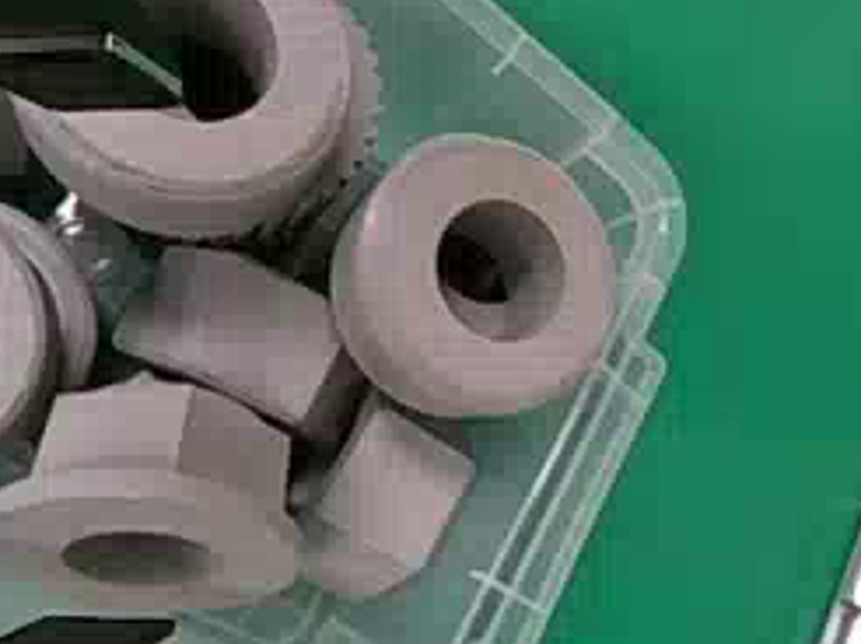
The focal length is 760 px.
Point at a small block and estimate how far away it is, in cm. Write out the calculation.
Location: (383, 498)
Edge pixels: (322, 581), (425, 431)
Span in the image = sqrt((425 - 322)^2 + (581 - 431)^2) = 182 px
Actual span: about 7.8 cm
Distance from the camera = focal length * actual span / span in the image = 760 * 7.8 / 182 = 32.6 cm
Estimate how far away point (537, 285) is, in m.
0.295
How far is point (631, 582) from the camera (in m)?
0.460
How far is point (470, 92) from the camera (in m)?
0.319
